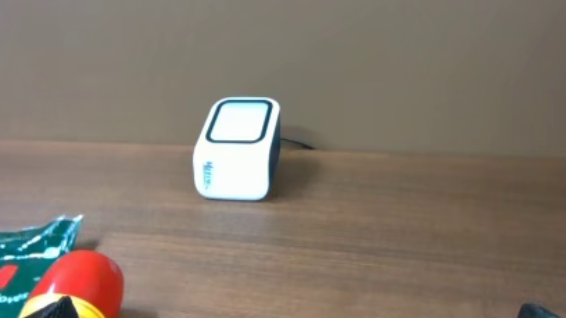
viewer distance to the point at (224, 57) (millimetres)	621
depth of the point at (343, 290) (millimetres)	377
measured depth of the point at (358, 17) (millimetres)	559
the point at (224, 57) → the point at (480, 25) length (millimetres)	331
